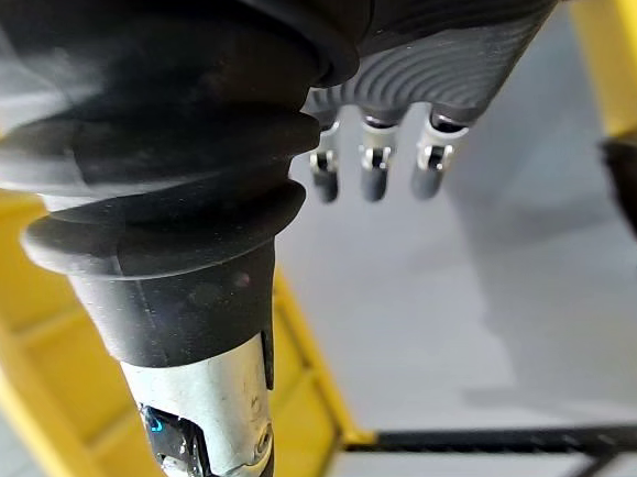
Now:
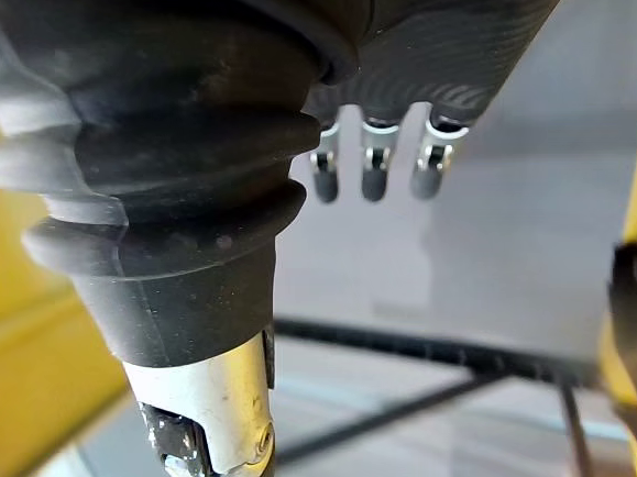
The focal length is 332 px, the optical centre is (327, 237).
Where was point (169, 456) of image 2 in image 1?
on the gripper
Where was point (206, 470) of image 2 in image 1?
on the gripper
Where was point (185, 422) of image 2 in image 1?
on the gripper
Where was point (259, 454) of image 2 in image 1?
on the gripper
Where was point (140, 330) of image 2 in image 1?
on the gripper
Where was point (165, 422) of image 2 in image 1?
on the gripper
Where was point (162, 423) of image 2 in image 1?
on the gripper
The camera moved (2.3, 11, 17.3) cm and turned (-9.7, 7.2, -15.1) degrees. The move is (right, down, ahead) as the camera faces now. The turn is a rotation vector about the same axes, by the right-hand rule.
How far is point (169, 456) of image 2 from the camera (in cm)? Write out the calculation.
Match in image 1: it moves with the camera, so can't triangulate
Estimated depth ~ 8.8 cm
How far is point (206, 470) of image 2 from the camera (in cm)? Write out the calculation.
Match in image 1: it moves with the camera, so can't triangulate
Estimated depth ~ 8.8 cm
